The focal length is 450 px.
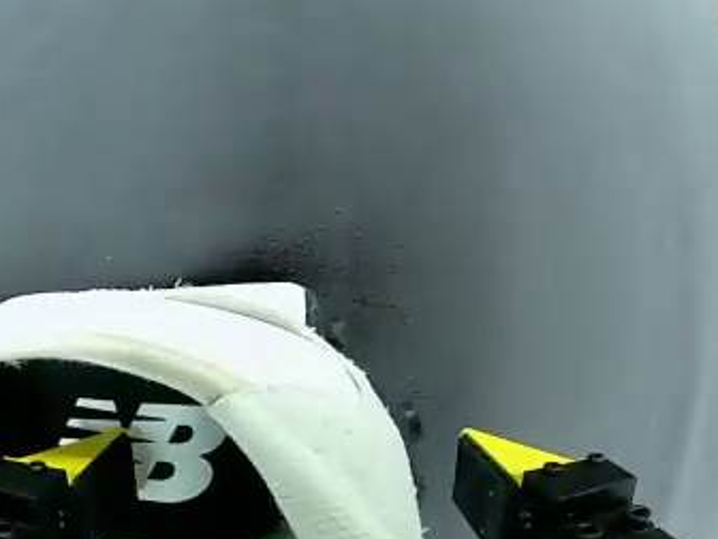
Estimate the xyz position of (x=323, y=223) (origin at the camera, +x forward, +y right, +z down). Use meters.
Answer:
(0.163, -0.013, -0.017)

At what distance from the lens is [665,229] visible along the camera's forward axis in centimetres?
20.4

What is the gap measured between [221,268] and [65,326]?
8.5cm

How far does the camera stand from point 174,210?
151mm

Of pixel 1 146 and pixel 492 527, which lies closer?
pixel 492 527

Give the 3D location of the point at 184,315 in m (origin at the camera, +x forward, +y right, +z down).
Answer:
(0.079, -0.032, 0.009)

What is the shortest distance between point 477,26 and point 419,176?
87 mm

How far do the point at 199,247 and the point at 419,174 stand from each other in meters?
0.088

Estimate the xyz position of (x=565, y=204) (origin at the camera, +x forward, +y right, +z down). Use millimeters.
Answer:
(188, 94, -29)

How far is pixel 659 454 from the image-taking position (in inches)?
7.63

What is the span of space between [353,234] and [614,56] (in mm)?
191

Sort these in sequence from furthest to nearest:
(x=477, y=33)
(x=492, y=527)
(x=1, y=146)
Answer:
(x=477, y=33)
(x=1, y=146)
(x=492, y=527)

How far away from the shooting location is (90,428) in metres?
0.103

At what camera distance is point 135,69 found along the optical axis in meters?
0.152

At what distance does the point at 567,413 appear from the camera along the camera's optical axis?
7.08 inches

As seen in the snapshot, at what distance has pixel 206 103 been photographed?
0.515ft

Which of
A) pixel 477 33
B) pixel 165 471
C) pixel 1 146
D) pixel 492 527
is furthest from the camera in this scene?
pixel 477 33

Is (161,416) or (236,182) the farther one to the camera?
(236,182)

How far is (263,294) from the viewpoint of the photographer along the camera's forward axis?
145mm

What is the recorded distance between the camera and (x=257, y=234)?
0.157 metres

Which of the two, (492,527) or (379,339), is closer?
(492,527)

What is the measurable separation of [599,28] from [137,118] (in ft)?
0.813

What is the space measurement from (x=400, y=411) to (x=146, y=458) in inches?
3.66
